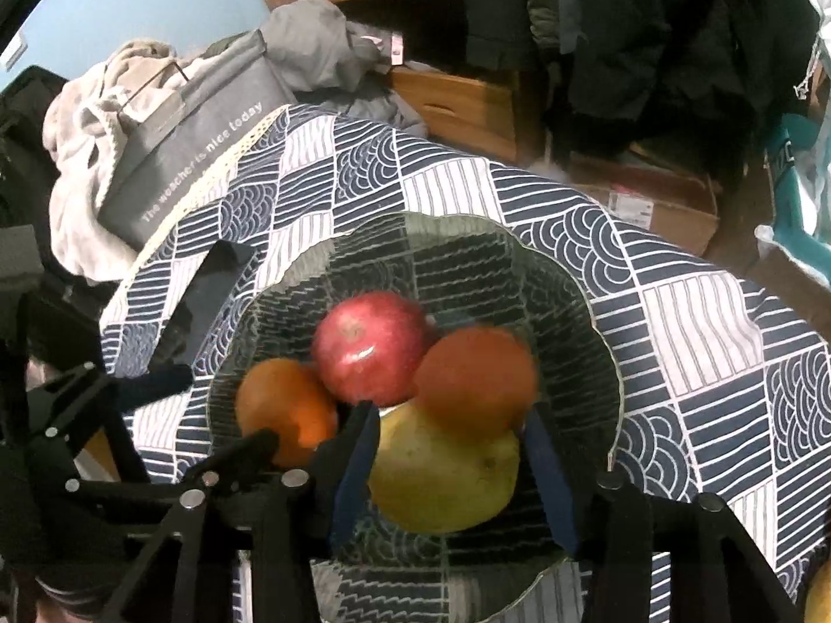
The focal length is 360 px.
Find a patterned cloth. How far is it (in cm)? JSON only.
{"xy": [742, 408], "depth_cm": 15.5}
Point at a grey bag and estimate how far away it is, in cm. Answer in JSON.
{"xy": [169, 151], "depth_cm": 32.0}
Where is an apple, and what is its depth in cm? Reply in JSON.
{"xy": [370, 345], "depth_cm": 18.5}
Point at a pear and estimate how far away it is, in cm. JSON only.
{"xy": [431, 479], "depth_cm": 13.7}
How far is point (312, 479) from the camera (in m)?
0.07
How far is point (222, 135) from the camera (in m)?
0.37
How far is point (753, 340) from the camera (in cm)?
16.5
